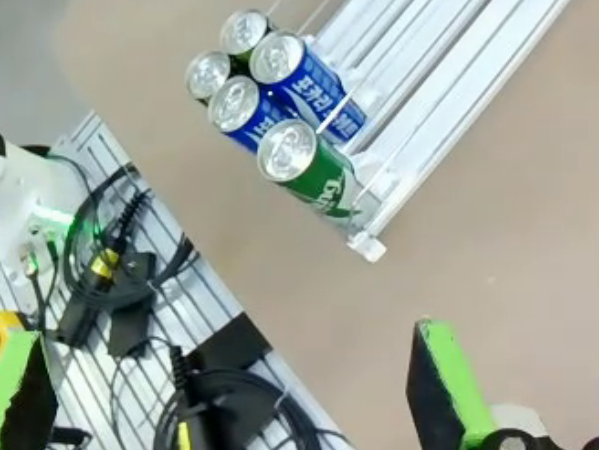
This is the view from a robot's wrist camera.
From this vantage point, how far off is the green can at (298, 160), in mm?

around 502 millimetres

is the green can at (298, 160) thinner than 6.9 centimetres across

yes

